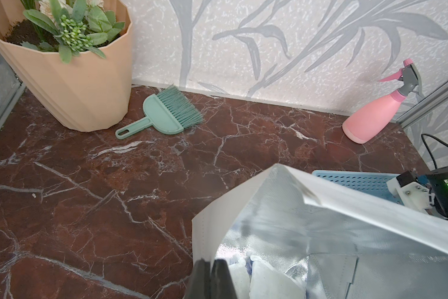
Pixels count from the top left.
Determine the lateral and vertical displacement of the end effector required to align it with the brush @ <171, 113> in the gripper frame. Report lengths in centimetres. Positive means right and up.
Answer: (-9.5, -4.3)
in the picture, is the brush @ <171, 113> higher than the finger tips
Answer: yes
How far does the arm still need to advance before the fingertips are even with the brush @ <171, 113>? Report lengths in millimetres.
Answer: 410
